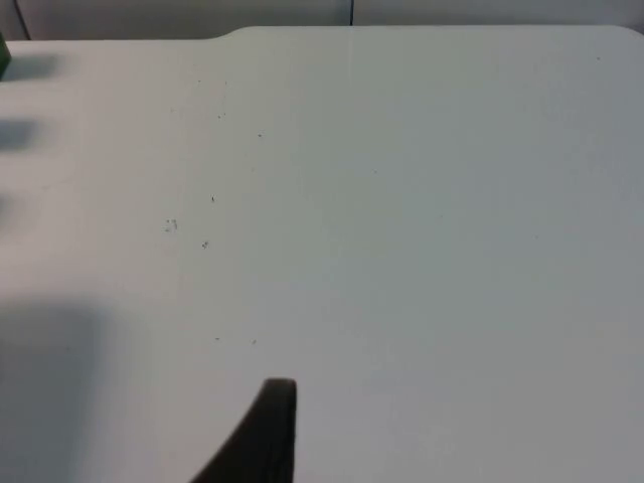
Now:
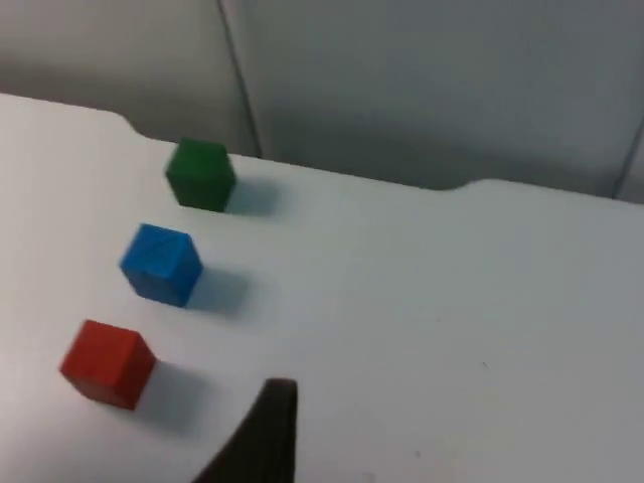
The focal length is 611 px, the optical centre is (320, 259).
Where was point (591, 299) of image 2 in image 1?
[344, 87]
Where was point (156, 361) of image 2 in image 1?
out of view
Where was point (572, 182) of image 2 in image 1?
[317, 27]
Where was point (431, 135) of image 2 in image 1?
[190, 0]
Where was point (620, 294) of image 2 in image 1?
[365, 80]
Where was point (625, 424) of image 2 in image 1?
[384, 152]
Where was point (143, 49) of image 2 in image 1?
out of view
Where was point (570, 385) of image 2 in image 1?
[338, 139]
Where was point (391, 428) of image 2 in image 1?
[198, 193]
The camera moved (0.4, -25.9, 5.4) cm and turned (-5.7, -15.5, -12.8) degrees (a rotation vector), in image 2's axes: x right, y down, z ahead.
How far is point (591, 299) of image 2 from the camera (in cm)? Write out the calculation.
Same point in image 1: (344, 87)
Lens distortion: small
With the camera's turn undone = (344, 87) rotated by (5.7, 15.5, 12.8) degrees = (568, 37)
Disparity in y = 37 − 299 = -262 px
Pixels from centre = 37 − 259 = -222 px
Depth = (focal length × move down − pixels from centre × move ahead) ÷ disparity = (611 × (-25.9) − (-222) × 5.4) ÷ (-262) = (-15824.9 − (-1198.8)) ÷ (-262) = -14626.1 ÷ (-262) = 55.8 cm
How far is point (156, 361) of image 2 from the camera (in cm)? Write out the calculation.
Same point in image 1: out of view, so can't triangulate
Depth by eye ≈ 54.5 cm
